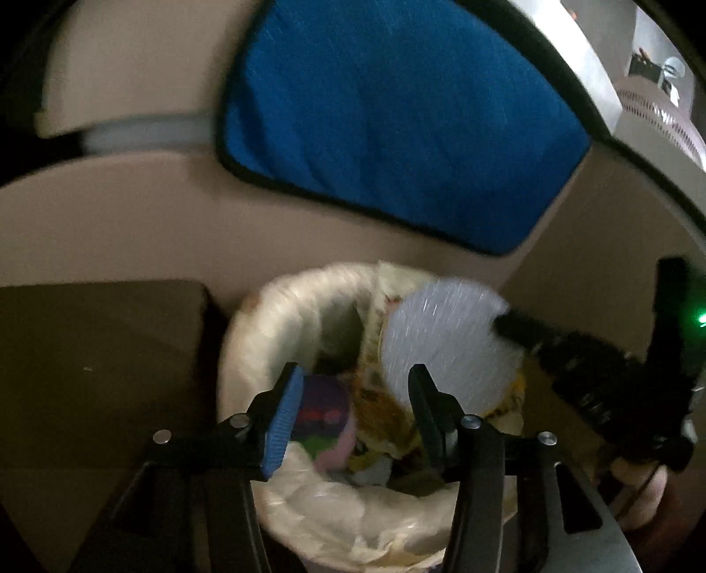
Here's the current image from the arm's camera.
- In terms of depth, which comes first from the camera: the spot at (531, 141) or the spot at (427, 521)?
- the spot at (427, 521)
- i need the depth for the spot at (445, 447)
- 68 millimetres
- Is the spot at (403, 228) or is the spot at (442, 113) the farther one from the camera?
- the spot at (403, 228)
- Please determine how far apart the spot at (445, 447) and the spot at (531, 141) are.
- 294 millimetres
